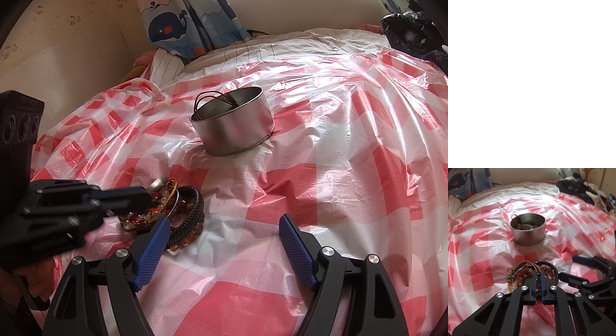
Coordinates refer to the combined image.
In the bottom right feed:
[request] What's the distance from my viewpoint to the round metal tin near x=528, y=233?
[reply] 18.1 centimetres
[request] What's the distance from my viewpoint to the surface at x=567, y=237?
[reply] 22.1 centimetres
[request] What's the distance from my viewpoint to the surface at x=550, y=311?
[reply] 9.8 centimetres
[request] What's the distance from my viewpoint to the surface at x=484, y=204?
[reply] 40.9 centimetres
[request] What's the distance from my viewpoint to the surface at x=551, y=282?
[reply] 9.0 centimetres
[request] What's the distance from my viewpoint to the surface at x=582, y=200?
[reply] 48.7 centimetres
